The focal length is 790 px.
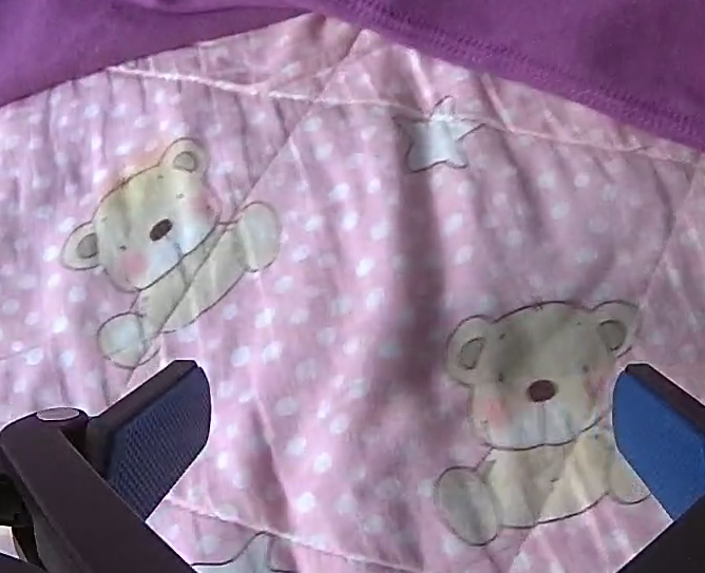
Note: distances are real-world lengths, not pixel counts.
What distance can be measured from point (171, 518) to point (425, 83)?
14.8 centimetres

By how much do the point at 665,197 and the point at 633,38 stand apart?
0.05 m

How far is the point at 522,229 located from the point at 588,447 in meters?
0.06

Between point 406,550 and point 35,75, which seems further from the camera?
point 35,75

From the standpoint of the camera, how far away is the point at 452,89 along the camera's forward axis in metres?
0.23

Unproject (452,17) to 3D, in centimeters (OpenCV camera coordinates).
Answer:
(2.9, -7.9, 22.2)

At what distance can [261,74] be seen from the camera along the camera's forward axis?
0.25 meters

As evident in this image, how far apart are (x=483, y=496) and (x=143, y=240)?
12.2 cm

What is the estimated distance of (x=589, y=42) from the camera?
0.22 m

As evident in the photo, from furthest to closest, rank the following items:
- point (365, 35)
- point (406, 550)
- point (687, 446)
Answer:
point (365, 35) > point (406, 550) > point (687, 446)

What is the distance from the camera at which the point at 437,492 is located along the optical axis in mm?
190

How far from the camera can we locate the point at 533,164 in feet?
0.72

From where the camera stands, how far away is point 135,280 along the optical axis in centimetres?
22.5

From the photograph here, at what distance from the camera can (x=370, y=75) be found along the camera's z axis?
0.24m

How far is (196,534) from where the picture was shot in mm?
193

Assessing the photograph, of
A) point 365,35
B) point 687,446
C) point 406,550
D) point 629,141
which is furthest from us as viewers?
point 365,35

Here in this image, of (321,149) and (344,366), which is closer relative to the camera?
(344,366)

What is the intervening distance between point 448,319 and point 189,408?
95 millimetres

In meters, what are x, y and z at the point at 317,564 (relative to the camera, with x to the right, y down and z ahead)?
(-0.009, 0.069, 0.187)

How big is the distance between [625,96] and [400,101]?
6.8 centimetres

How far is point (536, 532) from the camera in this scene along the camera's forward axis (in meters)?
0.18

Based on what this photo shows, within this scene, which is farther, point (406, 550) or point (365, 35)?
point (365, 35)

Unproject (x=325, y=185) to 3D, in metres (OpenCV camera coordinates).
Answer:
(-0.008, -0.029, 0.228)
